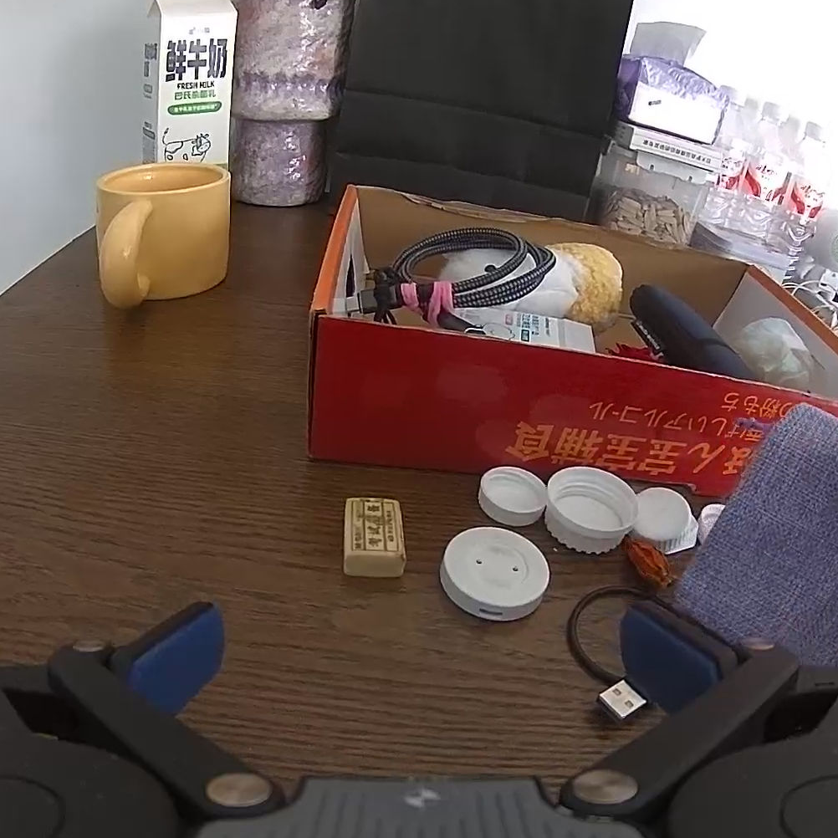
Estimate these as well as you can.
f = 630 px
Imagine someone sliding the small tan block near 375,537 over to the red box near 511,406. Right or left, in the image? right
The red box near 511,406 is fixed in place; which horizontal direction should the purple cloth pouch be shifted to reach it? left
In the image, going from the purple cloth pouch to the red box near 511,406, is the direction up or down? up
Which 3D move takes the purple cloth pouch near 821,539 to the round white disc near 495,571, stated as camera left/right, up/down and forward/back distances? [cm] left 12.0, down 1.2, forward 3.3
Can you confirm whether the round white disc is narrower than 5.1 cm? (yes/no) Yes
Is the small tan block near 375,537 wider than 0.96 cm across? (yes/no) Yes
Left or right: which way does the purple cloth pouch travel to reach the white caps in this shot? left
